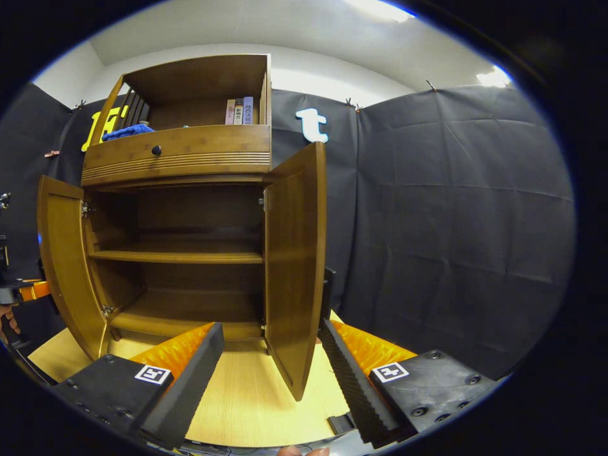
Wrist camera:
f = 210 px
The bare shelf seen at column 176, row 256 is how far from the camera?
45.7 centimeters

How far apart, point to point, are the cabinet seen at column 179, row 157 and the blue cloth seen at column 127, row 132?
23.8 centimeters

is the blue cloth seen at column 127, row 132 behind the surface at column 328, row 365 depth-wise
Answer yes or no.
no

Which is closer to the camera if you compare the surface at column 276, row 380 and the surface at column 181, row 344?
the surface at column 181, row 344

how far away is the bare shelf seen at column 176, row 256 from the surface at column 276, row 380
50.4 centimeters

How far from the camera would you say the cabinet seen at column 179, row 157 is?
40.2 centimeters

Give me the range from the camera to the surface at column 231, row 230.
81.3 centimeters

